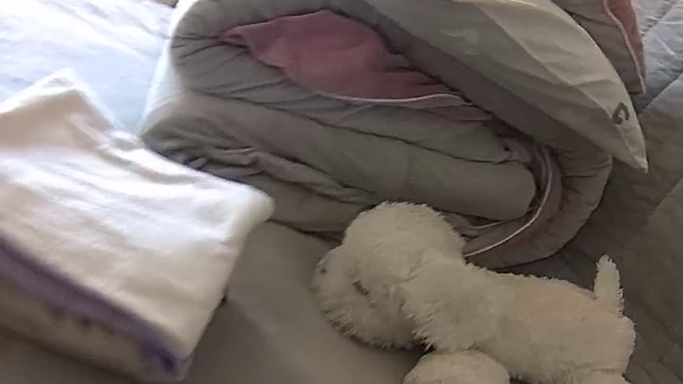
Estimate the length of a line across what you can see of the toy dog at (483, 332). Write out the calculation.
Actual span ≈ 29.3 cm
Endpoints: (312, 284), (625, 373)
Span in pixels = √((625 - 312)² + (373 - 284)²) = 325 px
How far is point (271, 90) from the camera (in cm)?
55.4
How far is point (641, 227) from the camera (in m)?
0.706
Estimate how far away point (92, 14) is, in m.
0.891
